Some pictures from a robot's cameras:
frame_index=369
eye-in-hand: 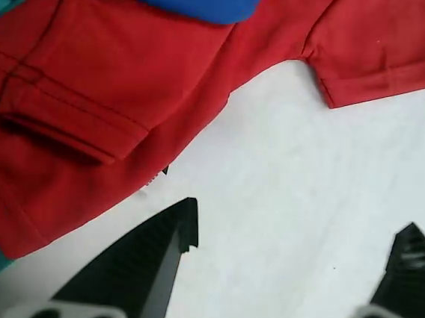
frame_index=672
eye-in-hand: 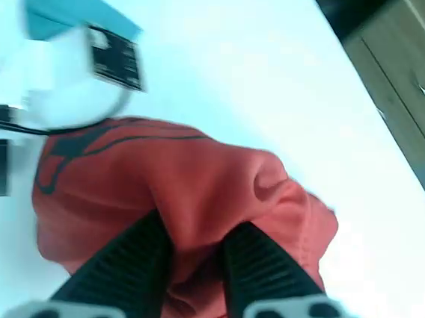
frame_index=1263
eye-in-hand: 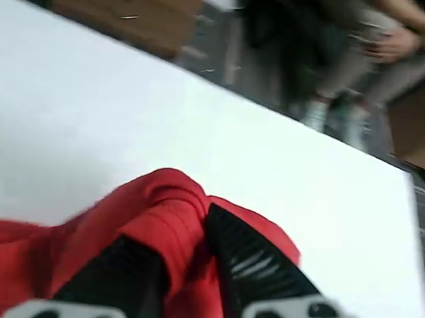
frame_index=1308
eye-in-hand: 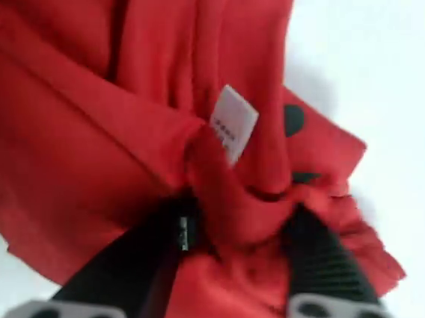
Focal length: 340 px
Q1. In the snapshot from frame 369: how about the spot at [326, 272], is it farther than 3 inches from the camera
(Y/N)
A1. Y

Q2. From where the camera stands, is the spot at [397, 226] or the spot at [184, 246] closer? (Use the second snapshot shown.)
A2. the spot at [184, 246]

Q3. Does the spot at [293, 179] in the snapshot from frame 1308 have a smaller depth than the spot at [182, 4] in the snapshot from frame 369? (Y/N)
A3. Y

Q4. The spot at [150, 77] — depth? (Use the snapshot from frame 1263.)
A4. about 17.4 inches

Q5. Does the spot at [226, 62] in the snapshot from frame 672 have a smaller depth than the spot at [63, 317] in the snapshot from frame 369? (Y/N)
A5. N

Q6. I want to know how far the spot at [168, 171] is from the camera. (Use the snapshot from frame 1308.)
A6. about 4.8 inches

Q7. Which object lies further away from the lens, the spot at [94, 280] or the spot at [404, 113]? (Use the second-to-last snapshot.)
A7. the spot at [404, 113]

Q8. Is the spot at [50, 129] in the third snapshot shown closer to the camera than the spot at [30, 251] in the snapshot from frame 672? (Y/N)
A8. N

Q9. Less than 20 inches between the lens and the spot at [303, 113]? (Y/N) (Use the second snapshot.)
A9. Y

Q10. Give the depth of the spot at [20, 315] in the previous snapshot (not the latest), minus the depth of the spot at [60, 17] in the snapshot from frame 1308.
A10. -1.2 inches

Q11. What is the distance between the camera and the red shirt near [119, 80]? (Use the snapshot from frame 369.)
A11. about 6.4 inches

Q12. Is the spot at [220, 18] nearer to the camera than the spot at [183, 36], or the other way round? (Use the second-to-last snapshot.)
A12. the spot at [183, 36]

